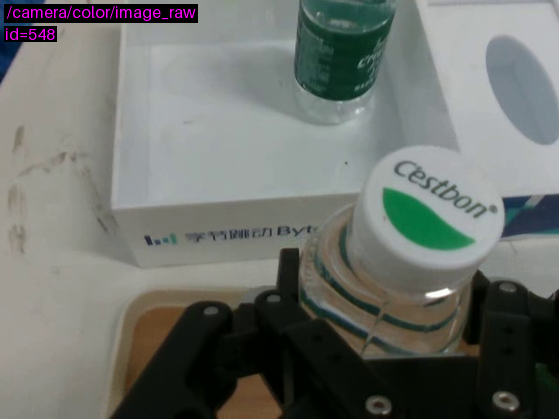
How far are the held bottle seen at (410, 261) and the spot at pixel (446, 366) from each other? Around 1 inch.
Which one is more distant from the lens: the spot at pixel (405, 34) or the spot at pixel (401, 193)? The spot at pixel (405, 34).
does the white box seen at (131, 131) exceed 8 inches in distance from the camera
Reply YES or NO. YES.
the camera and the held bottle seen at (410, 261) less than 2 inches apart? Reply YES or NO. NO.
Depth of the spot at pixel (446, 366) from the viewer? Around 4 inches.
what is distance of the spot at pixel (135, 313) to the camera Around 12 inches.
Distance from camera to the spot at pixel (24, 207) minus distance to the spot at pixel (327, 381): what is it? Around 10 inches.
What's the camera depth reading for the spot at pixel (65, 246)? Around 13 inches.
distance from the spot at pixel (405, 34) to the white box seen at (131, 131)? Around 8 inches.
